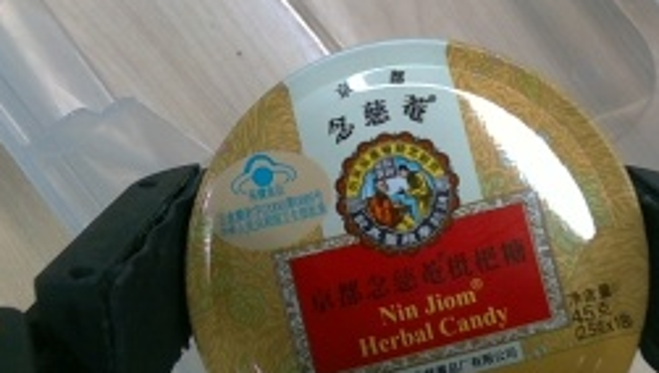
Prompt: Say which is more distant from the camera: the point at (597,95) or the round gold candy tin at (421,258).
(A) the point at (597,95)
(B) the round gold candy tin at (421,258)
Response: (A)

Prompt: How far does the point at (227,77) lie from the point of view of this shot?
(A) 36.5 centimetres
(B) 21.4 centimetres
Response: (B)

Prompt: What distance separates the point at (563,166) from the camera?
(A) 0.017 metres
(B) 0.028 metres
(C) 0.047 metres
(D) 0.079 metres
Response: (D)

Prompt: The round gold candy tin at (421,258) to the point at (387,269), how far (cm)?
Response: 0.5 centimetres

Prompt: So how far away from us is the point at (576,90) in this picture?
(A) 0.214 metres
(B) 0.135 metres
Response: (A)

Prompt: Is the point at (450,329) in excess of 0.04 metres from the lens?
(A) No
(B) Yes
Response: (B)

